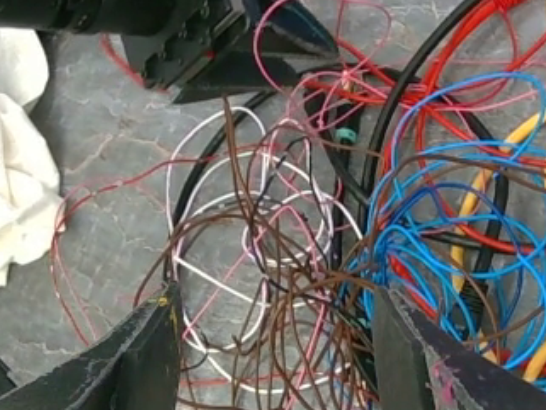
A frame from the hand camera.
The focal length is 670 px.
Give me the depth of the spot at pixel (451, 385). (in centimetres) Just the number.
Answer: 8.9
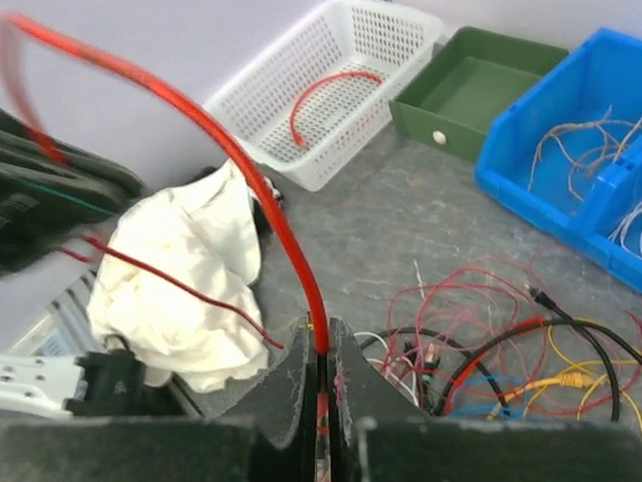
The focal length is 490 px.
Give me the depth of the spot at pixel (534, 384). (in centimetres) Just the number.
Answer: 50.9
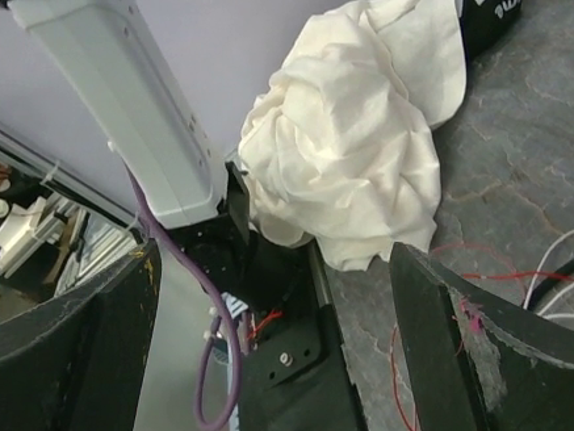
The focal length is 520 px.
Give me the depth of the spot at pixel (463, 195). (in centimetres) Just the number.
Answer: 41.8
